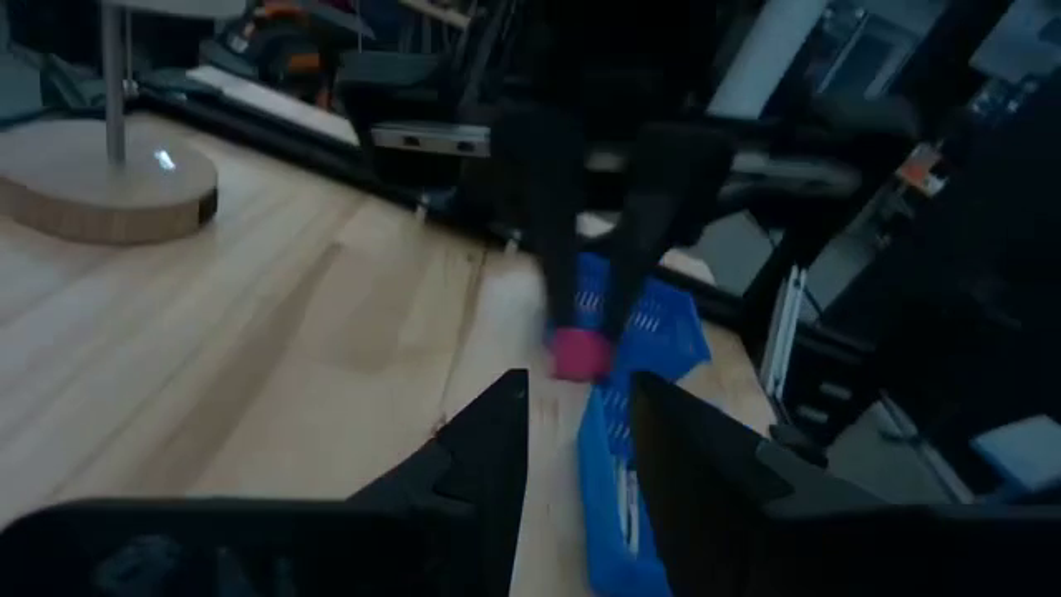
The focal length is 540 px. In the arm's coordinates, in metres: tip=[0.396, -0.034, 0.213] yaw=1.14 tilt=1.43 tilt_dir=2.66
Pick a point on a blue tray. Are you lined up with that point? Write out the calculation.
Blue tray: at (665, 345)
Where the gripper would land if lowered vertically: below the picture
Gap right in the picture ~ 0.167 m
Gap up in the picture ~ 0.316 m
Picture right, in the arm's axes = (cos(yaw), sin(yaw)) = (cos(1.14), sin(1.14)) = (0.418, 0.909)
Picture up, in the arm's axes = (-sin(yaw), cos(yaw)) = (-0.909, 0.418)
Move = gap right * picture right + gap up * picture up = 0.167 * (0.418, 0.909) + 0.316 * (-0.909, 0.418) = (-0.217, 0.284) m
Goal = tip + move = (0.396, -0.034) + (-0.217, 0.284) = (0.179, 0.250) m
Length of the move = sqrt((-0.217)**2 + 0.284**2) = 0.357 m
Lined up (within 0.02 m)? 0.357 >= 0.02, so no
